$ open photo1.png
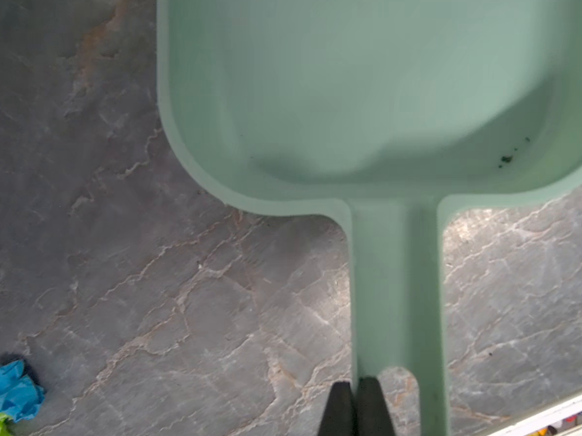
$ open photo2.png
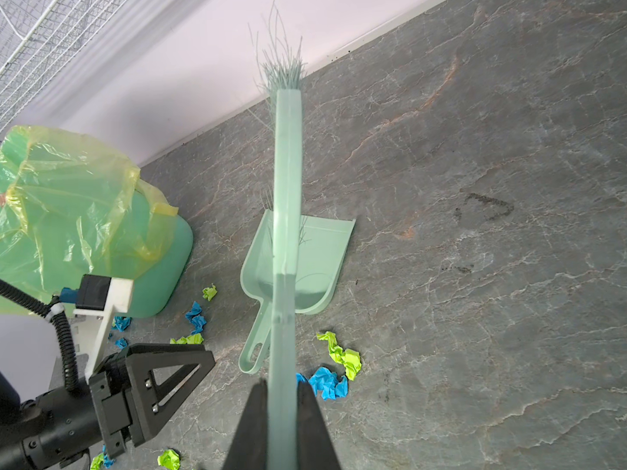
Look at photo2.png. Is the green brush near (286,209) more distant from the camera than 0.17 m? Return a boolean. false
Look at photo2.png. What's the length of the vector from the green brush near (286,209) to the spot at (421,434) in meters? 0.282 m
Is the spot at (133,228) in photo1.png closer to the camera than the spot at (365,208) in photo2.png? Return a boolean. true
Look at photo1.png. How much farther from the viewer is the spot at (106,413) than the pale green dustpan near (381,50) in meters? 0.094 m
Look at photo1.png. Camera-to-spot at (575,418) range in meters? 0.154 m
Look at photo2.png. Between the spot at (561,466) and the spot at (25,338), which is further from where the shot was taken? the spot at (25,338)
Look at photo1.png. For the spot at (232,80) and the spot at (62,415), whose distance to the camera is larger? the spot at (62,415)
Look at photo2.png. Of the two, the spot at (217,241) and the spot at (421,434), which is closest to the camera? the spot at (421,434)
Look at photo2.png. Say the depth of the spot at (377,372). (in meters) 0.315 m
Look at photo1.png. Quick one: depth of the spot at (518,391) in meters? 0.153 m
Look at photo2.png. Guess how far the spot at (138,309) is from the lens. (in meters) 0.454 m
